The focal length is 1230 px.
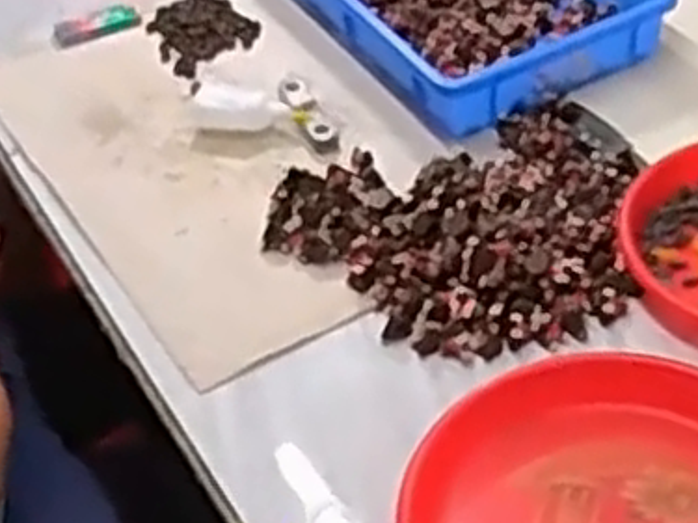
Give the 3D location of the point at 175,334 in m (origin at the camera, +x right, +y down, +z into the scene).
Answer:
(-0.122, 0.052, 0.886)

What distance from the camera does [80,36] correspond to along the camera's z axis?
47.61 inches

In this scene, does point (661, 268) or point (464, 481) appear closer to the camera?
point (464, 481)

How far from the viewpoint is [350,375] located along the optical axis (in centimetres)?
83.6

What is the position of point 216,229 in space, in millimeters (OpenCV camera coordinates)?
(-102, -23, 979)

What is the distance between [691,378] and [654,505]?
9.5 cm

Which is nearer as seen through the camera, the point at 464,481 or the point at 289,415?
the point at 464,481

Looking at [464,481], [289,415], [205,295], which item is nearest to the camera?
[464,481]

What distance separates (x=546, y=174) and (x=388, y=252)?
144 mm

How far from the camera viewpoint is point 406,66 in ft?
3.450

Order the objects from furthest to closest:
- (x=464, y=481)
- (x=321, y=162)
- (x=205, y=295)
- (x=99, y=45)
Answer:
1. (x=99, y=45)
2. (x=321, y=162)
3. (x=205, y=295)
4. (x=464, y=481)

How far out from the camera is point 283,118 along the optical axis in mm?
1060

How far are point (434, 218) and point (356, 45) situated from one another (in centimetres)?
28.5

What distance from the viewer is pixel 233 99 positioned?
3.599 feet

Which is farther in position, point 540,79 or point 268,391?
point 540,79

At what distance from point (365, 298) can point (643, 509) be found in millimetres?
264

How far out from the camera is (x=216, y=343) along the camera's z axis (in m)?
0.872

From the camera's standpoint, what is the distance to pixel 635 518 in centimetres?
71.2

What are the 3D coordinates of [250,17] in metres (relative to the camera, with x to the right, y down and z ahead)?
(-0.091, -0.229, 1.211)

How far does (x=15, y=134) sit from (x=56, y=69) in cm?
9.5

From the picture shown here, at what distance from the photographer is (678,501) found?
2.346 ft

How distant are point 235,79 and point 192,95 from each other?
4.4cm

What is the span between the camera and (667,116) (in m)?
1.019
